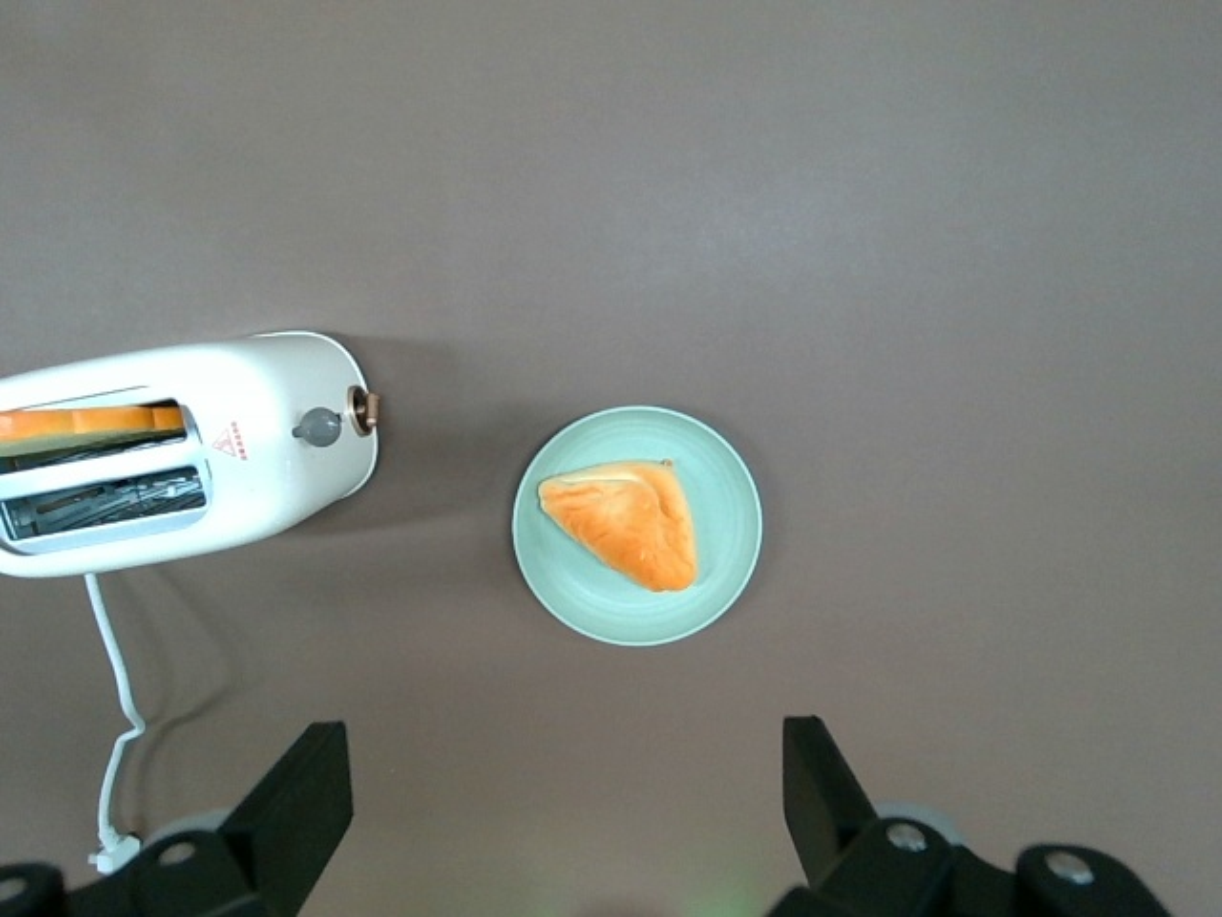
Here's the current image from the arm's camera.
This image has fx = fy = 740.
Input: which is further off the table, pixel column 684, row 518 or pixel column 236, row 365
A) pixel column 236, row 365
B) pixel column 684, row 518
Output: A
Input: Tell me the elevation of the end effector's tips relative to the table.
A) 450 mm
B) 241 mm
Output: A
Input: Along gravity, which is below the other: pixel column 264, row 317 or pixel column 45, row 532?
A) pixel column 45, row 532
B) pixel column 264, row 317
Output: B
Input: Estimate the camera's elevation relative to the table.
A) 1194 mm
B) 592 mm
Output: B
